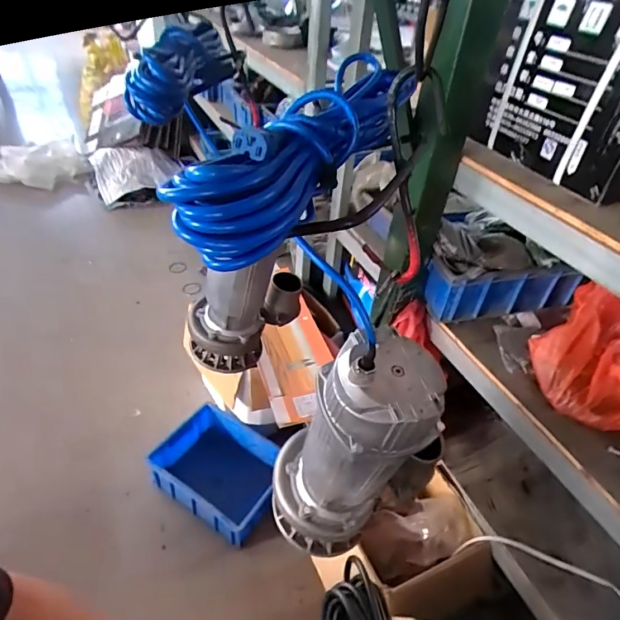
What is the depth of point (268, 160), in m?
0.319
